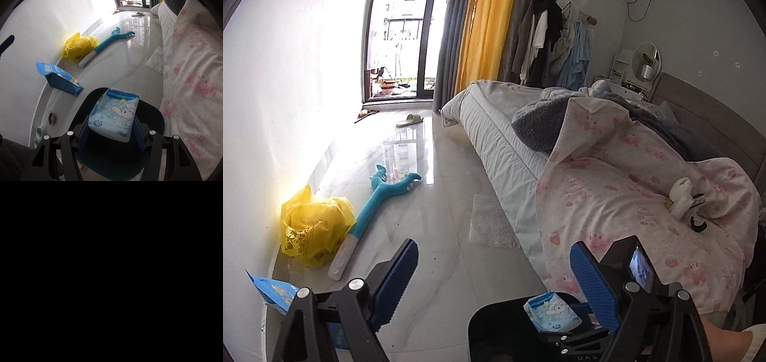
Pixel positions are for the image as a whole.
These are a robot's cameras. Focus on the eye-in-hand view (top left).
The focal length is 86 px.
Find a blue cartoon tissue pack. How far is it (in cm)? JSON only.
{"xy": [115, 115], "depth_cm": 10.8}
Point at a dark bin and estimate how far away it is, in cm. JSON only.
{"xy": [153, 122], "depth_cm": 18.5}
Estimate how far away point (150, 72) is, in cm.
51.7
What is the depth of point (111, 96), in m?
0.131
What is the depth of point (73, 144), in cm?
6.2
